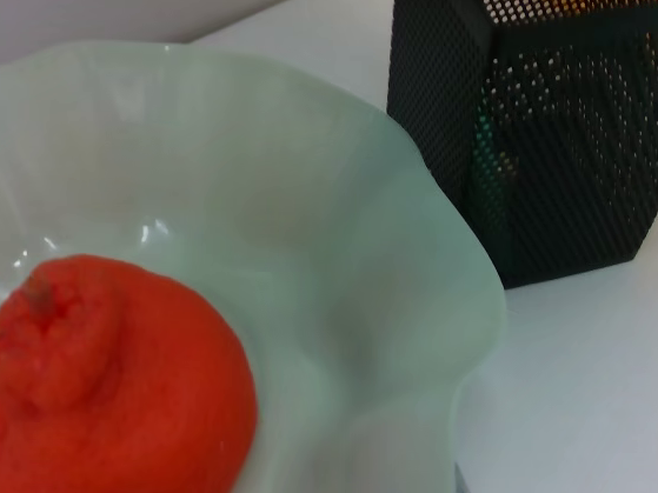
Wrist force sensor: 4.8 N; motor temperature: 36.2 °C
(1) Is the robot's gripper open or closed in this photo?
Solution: The gripper can't be seen here, so there's no telling whether it is open or closed.
(2) Does the camera see pixel 456,8 from a shorter distance than pixel 18,402? Write 1 for yes and 0 for no.
Solution: 0
(3) How far does pixel 600,138 lie from the point of view of this shot? A rough figure will do.
Solution: 20 cm
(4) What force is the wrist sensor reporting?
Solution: The wrist force sensor reports 4.8 N.
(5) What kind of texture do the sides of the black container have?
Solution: Mesh with small holes
(6) Which one is closer to the lens, pixel 270,167 or the orange at 91,400, in this image?
Solution: the orange at 91,400
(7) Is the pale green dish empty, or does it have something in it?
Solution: It has something in it
